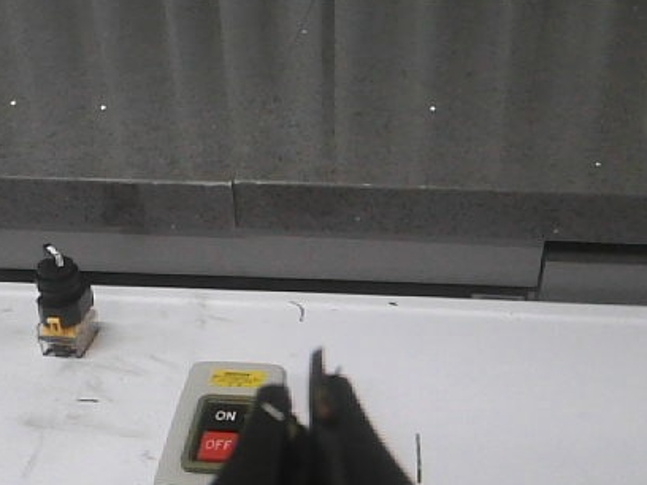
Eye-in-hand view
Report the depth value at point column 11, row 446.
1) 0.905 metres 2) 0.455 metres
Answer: 2) 0.455 metres
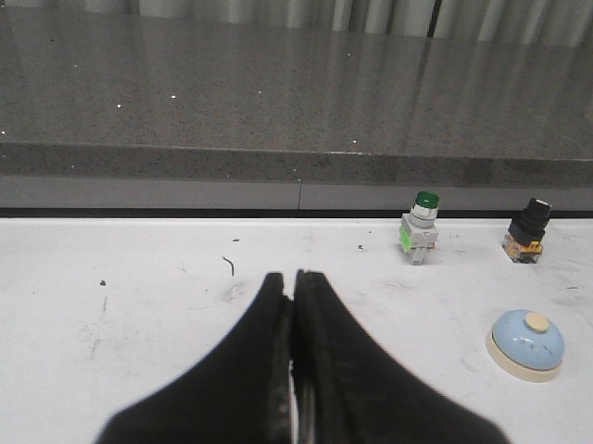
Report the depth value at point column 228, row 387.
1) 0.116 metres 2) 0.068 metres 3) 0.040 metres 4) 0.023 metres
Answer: 2) 0.068 metres
